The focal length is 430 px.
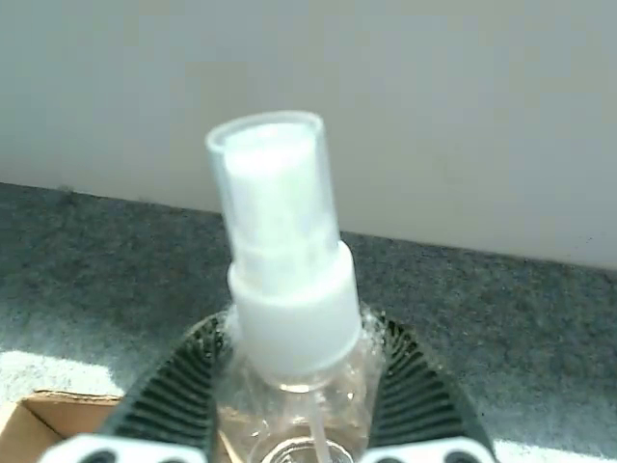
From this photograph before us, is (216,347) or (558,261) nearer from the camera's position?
(216,347)

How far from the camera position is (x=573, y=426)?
20.7 centimetres

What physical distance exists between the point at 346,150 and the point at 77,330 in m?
0.178

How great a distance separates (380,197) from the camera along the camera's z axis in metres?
0.265

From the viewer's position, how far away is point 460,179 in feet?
0.807

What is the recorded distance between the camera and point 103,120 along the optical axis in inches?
10.33

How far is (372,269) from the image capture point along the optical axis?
0.268m

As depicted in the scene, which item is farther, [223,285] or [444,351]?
[223,285]

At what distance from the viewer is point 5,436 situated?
0.164 m

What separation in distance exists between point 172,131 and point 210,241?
0.236 feet

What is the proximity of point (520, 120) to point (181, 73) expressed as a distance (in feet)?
0.572

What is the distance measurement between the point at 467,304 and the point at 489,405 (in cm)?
5.8

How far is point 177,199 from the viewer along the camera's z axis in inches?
11.77

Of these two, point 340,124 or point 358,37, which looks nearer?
point 358,37

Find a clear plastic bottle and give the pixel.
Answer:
(290, 410)

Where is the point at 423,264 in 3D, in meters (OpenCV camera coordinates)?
(0.065, 0.020, 0.272)

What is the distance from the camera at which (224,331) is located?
0.358ft

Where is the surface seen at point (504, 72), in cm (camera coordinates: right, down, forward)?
(8.5, -7.3, 19.9)
